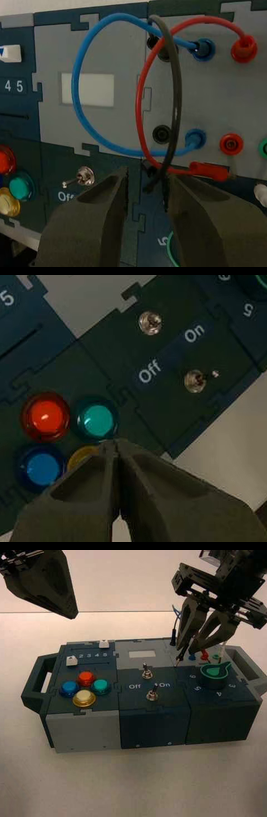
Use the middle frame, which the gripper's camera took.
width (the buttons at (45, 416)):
3.1 cm
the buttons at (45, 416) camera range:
24.5 cm
